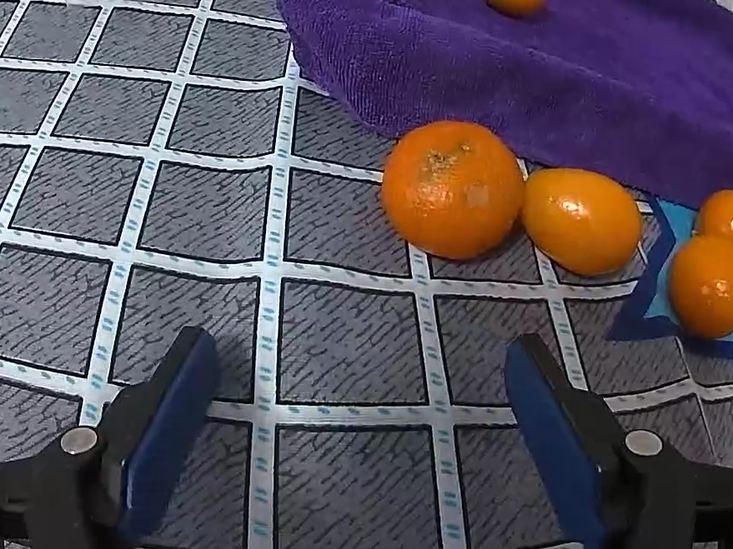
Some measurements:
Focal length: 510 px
### Scanning sideways across the image, starting from which edge, right or left, would the purple towel at pixel (x=622, y=48) turn up later?
[A] left
[B] right
A

### Does nudging the large orange at pixel (x=451, y=191) toward the left edge of the picture mean closing in on the smooth orange at pixel (x=710, y=285) sideways?
[A] yes
[B] no
B

### An instruction says 'move ___ from the smooth orange at pixel (x=710, y=285) to reach the large orange at pixel (x=451, y=191)' in the camera's view. Which word would make it wrong, left or right?
[A] right
[B] left
A

### Picture a shutter sliding up over the image from the bottom. Which gets covered first: the smooth orange at pixel (x=710, y=285) or the large orange at pixel (x=451, y=191)?
[A] the smooth orange
[B] the large orange
A

### Suppose the planner mirrors the frame horizontally. Which side, right or left, holds the purple towel at pixel (x=622, y=48)?
[A] right
[B] left
B

